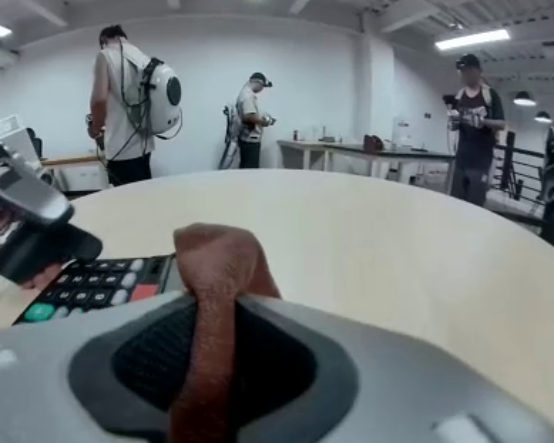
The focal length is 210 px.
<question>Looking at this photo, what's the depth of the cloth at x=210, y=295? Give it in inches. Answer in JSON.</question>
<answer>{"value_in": 3.8}</answer>
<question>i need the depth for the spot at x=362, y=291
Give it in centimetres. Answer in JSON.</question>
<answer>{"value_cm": 24.0}</answer>
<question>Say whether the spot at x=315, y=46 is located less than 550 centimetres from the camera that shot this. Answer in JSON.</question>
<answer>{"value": true}</answer>
